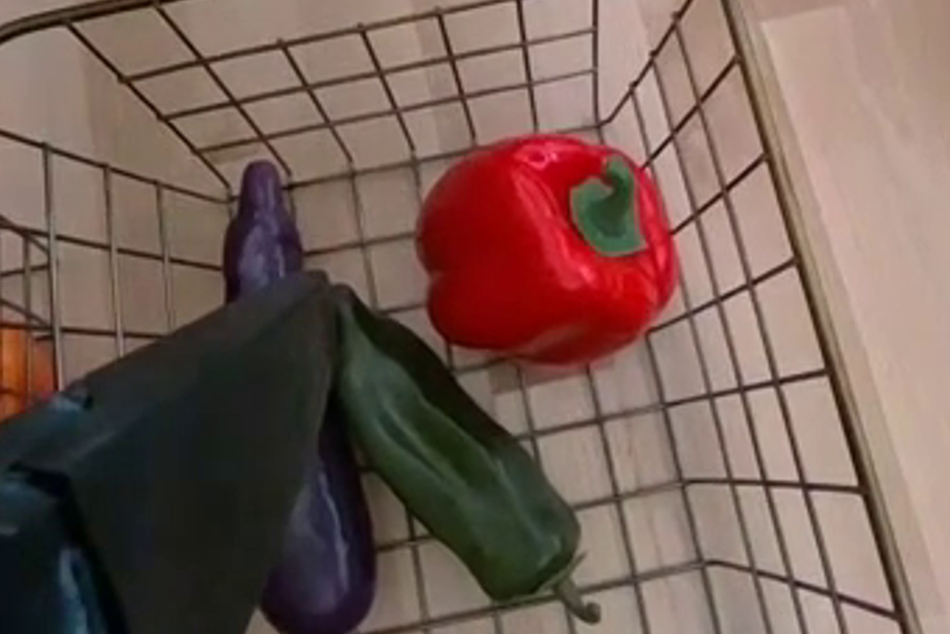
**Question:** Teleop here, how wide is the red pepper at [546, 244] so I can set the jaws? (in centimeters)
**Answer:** 8.3cm

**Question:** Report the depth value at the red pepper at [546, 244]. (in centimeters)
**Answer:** 27.7cm

